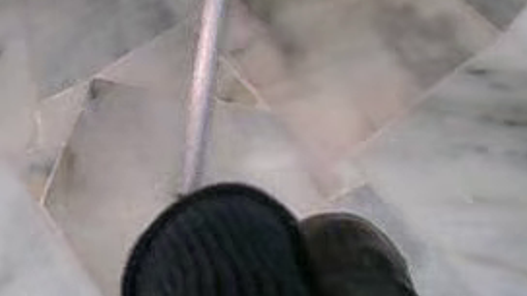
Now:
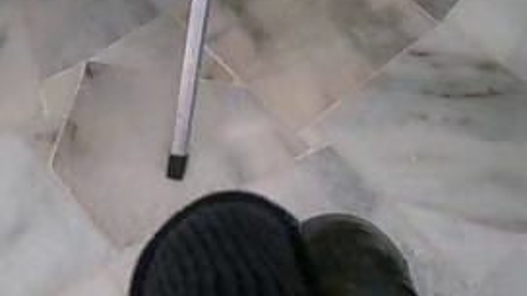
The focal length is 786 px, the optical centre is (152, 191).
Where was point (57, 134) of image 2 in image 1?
[52, 165]
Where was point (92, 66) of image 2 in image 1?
[96, 85]
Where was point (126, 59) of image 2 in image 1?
[136, 76]
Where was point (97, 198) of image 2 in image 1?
[94, 244]
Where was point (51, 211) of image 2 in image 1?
[40, 259]
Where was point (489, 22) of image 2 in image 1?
out of view
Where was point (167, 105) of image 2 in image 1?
[180, 132]
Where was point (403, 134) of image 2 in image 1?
[456, 171]
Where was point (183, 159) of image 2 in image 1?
hidden
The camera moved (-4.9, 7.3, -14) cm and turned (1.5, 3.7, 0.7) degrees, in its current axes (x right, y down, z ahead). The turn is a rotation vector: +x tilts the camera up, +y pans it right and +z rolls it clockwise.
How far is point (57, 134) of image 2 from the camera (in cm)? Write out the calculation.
In image 1: (52, 165)
Lens distortion: small
Without the rotation = (52, 165) rotated by (-1.5, -3.7, -0.7) degrees = (0, 187)
Parallax in x = 0 - 57 = -57 px
Pixels from centre = 0 - 152 = -152 px
Depth = (focal length * move right - pixels from centre * move ahead) / parallax = (786 * (-4.9) - (-152) * (-14)) / (-57) = (-3851.4 - 2128) / (-57) = -5979.4 / (-57) = 104.9 cm
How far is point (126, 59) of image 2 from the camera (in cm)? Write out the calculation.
In image 1: (136, 76)
Lens distortion: small
Without the rotation = (136, 76) rotated by (-1.5, -3.7, -0.7) degrees = (84, 97)
Parallax in x = 84 - 126 = -42 px
Pixels from centre = 84 - 152 = -68 px
Depth = (focal length * move right - pixels from centre * move ahead) / parallax = (786 * (-4.9) - (-68) * (-14)) / (-42) = (-3851.4 - 952) / (-42) = -4803.4 / (-42) = 114.4 cm
